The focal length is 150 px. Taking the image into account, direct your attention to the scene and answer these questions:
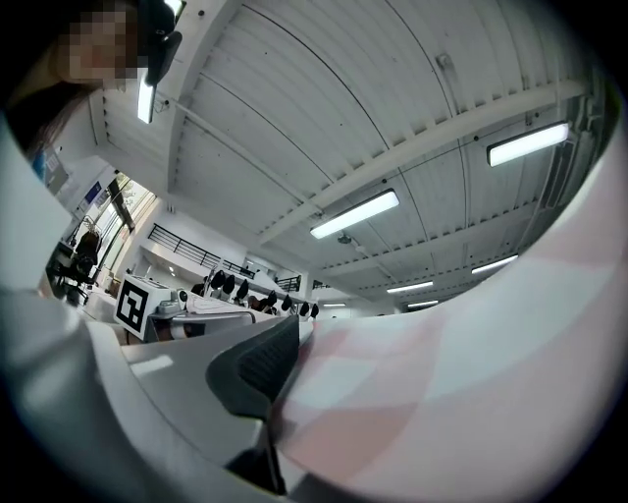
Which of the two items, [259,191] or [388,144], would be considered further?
[259,191]

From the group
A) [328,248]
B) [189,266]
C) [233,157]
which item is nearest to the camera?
[233,157]

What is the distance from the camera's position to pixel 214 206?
7.629ft

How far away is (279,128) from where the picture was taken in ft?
3.98

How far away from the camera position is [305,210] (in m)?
1.95

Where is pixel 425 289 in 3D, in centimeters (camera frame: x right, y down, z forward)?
(363.6, 140.2, 416.6)

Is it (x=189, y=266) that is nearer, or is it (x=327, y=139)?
(x=327, y=139)

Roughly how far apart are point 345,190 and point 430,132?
40.27 inches

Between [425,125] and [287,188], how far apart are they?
1643 mm

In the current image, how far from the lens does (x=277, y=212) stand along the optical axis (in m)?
2.29

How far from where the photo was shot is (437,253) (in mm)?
2618

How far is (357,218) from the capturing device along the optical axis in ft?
5.37

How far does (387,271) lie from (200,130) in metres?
4.23

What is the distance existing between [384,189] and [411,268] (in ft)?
8.43

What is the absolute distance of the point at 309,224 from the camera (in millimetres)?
2451

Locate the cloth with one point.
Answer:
[472, 393]

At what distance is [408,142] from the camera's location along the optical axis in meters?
1.09

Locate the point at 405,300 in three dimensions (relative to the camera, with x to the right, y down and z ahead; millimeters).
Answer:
(3110, 1828, 4496)
